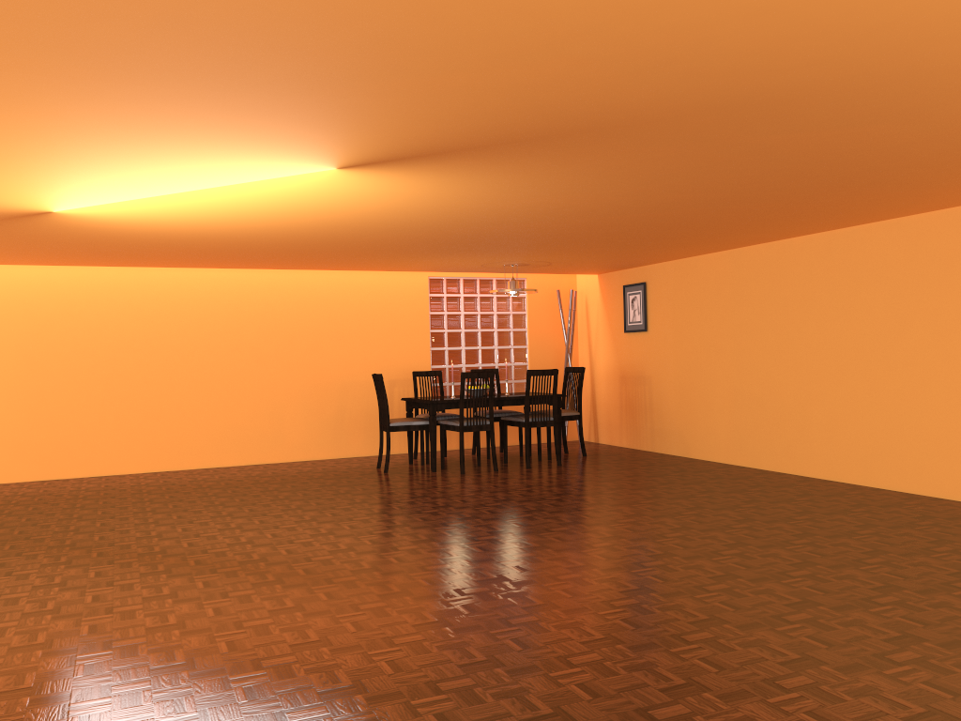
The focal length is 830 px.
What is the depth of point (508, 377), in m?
7.275
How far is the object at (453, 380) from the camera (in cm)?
700.3
